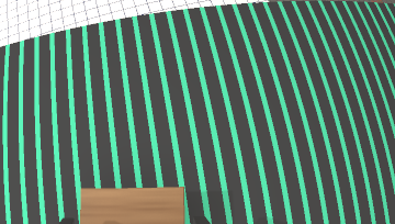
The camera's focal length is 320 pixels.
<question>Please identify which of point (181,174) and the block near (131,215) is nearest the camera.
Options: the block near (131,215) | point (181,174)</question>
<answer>the block near (131,215)</answer>
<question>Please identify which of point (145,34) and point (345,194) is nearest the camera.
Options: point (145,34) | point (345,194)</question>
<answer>point (345,194)</answer>
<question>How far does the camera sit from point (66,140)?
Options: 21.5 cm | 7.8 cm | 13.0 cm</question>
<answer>21.5 cm</answer>
